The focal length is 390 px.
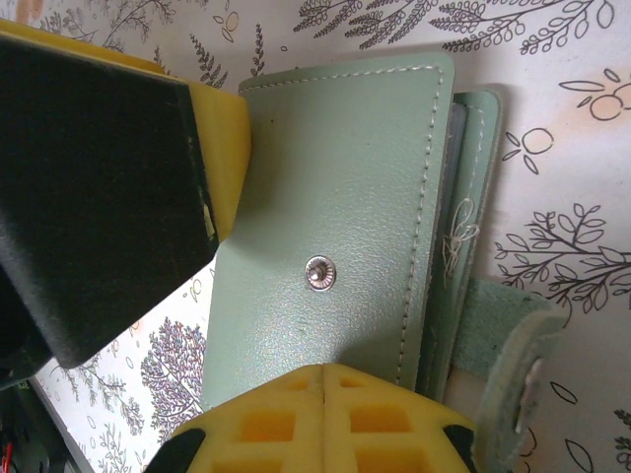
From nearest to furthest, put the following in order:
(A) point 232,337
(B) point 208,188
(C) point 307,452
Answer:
(C) point 307,452 → (B) point 208,188 → (A) point 232,337

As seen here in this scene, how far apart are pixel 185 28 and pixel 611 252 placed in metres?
0.175

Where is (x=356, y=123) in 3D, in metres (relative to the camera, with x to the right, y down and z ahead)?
(0.009, -0.026, 0.091)

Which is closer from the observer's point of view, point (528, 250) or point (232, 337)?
point (528, 250)

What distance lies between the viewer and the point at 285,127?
10.3 centimetres

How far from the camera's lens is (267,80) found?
0.108m

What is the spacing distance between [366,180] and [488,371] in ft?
0.168

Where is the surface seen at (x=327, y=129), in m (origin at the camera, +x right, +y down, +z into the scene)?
(0.002, -0.026, 0.095)

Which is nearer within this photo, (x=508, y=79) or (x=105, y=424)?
(x=508, y=79)

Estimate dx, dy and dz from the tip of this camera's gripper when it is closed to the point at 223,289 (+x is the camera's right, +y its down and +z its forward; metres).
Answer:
(-0.030, -0.019, 0.025)

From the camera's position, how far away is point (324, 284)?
0.096 m

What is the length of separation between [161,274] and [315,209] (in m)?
0.040

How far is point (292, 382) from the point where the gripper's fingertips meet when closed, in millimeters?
15

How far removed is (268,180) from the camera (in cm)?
10.6

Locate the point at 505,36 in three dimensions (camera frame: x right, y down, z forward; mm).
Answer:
(42, -45, 86)

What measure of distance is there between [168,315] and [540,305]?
14.8 cm

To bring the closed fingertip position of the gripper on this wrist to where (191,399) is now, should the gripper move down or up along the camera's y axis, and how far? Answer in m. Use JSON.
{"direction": "down", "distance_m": 0.032}

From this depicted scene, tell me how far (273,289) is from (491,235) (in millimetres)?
57

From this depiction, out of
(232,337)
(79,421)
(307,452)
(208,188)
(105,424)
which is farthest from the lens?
(79,421)

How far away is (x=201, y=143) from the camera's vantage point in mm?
74

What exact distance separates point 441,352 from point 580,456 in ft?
0.105

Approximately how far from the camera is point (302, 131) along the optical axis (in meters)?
0.100

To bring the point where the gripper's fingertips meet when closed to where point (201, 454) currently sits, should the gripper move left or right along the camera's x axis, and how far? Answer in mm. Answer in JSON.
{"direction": "left", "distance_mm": 19}

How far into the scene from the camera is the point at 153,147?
0.067 m

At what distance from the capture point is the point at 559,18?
0.261ft

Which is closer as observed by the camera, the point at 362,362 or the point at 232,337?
the point at 362,362

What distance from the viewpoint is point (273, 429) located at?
0.072 metres
